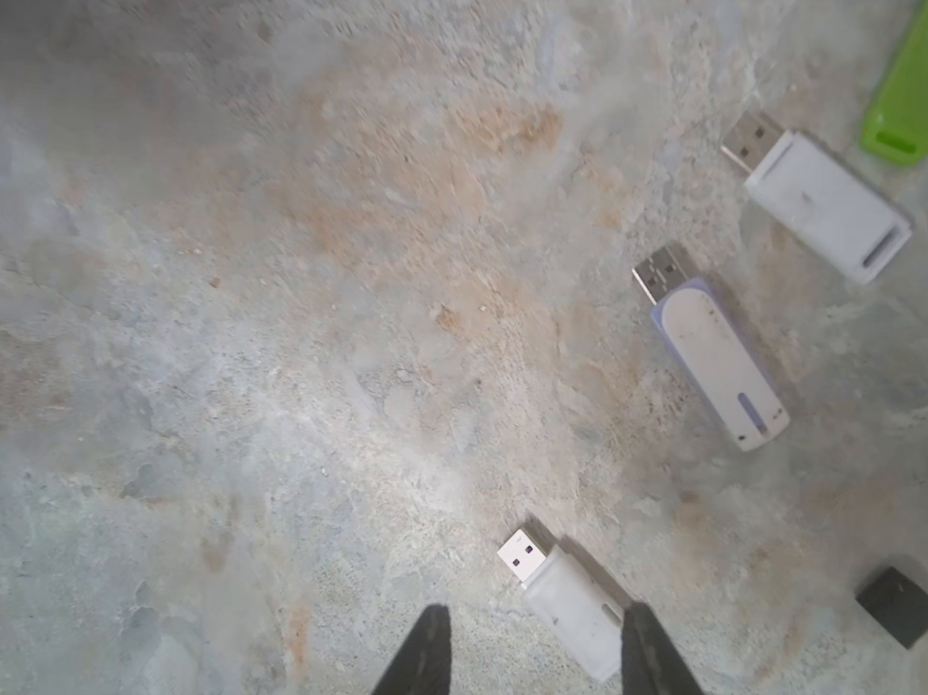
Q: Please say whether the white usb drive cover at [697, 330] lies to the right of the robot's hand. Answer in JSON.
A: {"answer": true}
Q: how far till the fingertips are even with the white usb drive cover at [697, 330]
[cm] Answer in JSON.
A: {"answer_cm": 6.6}
